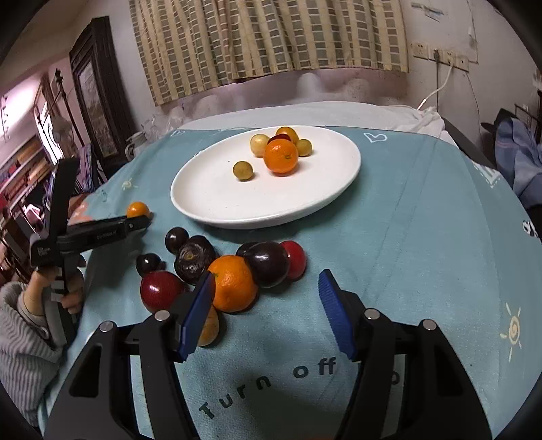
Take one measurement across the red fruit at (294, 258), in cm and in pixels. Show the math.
Physical span ≈ 3.1 cm
Endpoints: (291, 240), (299, 278)
Span in the image = √((299 − 291)² + (278 − 240)²) = 39 px
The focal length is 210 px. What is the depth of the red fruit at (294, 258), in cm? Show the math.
Depth = focal length × physical span / span in the image = 210 × 3.1 / 39 = 16.7 cm
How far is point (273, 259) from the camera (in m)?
0.14
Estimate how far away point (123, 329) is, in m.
0.06
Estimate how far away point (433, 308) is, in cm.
10.5
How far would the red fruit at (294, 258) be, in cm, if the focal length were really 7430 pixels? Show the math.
Depth = focal length × physical span / span in the image = 7430 × 3.1 / 39 = 590.6 cm
